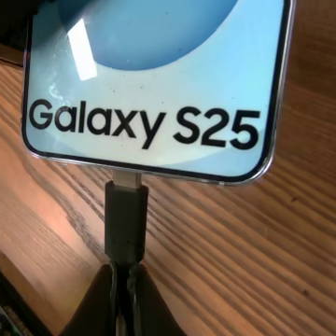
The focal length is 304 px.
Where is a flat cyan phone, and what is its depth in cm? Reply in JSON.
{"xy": [155, 85], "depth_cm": 7.6}
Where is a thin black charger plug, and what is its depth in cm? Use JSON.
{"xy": [127, 222], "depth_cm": 8.7}
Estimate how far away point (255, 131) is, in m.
0.067
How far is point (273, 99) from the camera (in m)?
0.065
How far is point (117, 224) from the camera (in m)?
0.088
